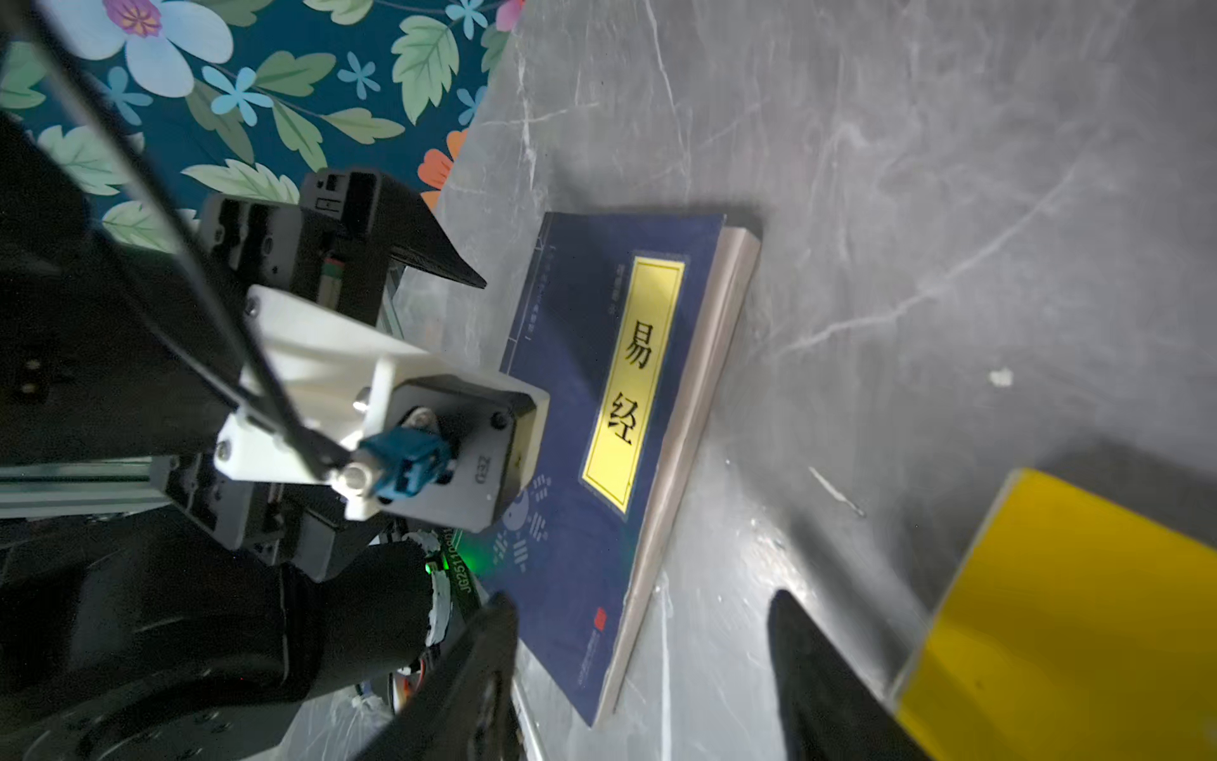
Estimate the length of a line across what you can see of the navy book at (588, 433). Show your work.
Physical size ≈ 18.7 cm
Edge pixels: (523, 642), (657, 215)
Size in pixels = √((657 − 523)² + (642 − 215)²) = 448 px
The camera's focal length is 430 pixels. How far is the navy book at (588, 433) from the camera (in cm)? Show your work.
Depth = focal length × physical size / size in pixels = 430 × 18.7 / 448 = 17.9 cm
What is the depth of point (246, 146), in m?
0.337
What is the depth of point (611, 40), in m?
0.236
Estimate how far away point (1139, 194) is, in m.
0.100
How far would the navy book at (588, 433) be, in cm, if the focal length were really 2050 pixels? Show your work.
Depth = focal length × physical size / size in pixels = 2050 × 18.7 / 448 = 85.6 cm
